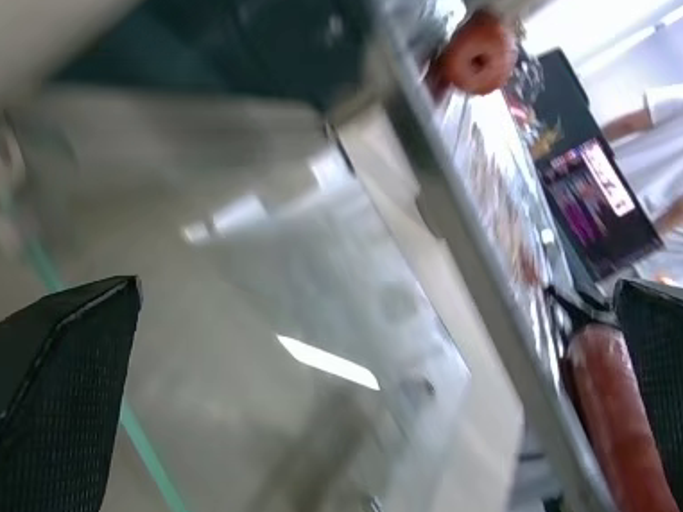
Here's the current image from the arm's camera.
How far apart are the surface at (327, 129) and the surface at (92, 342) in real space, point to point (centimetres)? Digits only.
29.3
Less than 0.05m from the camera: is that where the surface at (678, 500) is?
No
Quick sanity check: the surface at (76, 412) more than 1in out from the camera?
Yes
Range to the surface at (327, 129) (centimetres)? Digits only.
36.4
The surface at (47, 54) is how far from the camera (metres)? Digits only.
0.127
